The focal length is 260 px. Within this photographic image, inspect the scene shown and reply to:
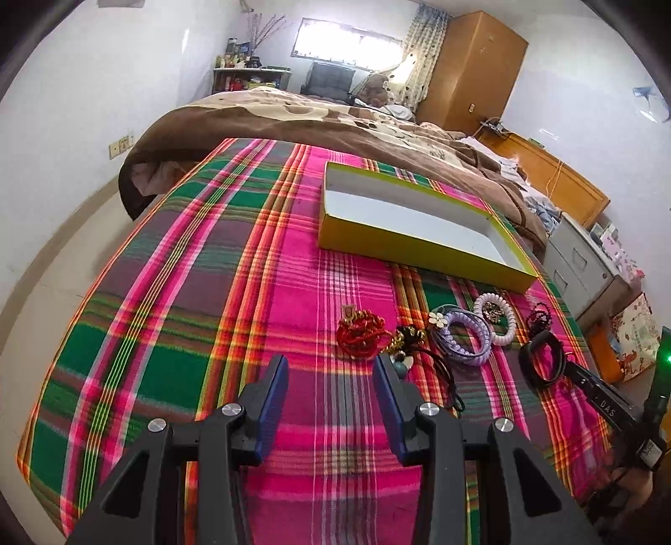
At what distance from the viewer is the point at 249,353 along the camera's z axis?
144 millimetres

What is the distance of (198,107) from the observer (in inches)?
23.99

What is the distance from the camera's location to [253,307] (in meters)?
0.168

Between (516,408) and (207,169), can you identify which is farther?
(207,169)

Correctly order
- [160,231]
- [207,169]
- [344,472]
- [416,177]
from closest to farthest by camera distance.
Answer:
1. [344,472]
2. [160,231]
3. [207,169]
4. [416,177]

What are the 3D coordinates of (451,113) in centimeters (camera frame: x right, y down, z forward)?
(105.5, -160.4, 170.2)

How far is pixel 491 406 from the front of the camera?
0.155 m

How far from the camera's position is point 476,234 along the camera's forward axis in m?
0.347

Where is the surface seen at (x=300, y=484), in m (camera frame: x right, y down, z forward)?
(-0.016, 0.094, 0.100)

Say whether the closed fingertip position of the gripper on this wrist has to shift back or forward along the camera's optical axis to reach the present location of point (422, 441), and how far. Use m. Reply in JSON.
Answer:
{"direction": "back", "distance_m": 0.064}

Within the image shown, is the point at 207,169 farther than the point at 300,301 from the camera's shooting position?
Yes

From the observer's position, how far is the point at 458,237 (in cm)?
31.8

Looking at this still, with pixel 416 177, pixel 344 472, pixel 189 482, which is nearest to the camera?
pixel 189 482

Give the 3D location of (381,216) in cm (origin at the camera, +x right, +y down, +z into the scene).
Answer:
(5.9, -9.3, 29.6)

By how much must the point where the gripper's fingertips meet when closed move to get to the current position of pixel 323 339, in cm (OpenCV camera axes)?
(-0.6, -0.5, 3.5)

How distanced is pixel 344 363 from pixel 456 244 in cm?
23.4

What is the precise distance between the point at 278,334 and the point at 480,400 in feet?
0.505

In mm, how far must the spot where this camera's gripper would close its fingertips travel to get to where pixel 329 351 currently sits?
30

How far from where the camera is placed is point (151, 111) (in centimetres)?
107.7

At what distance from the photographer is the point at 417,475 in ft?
0.371

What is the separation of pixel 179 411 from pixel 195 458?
0.059 m

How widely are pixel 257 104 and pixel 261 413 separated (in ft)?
3.453

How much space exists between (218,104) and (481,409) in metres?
1.061

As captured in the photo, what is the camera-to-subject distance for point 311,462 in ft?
0.362

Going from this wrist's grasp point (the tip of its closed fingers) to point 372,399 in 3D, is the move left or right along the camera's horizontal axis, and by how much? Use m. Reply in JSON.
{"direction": "right", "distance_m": 0.024}

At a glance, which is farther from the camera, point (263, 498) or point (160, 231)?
point (160, 231)

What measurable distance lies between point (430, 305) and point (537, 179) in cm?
186.3
